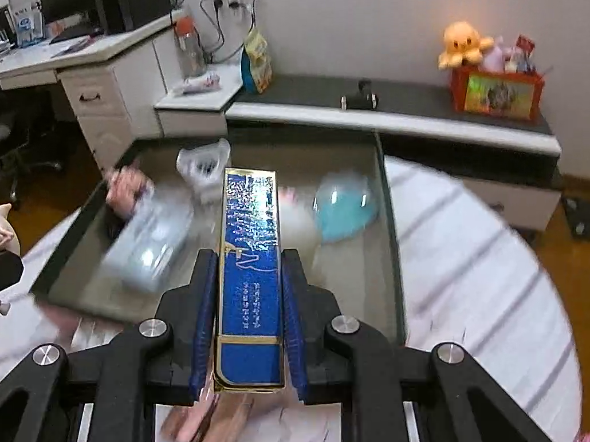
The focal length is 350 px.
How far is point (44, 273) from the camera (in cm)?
25.5
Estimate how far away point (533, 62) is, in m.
0.94
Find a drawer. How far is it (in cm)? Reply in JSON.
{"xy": [91, 89], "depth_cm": 117.7}
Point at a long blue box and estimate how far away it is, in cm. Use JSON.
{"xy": [250, 352], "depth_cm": 8.7}
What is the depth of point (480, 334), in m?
0.20
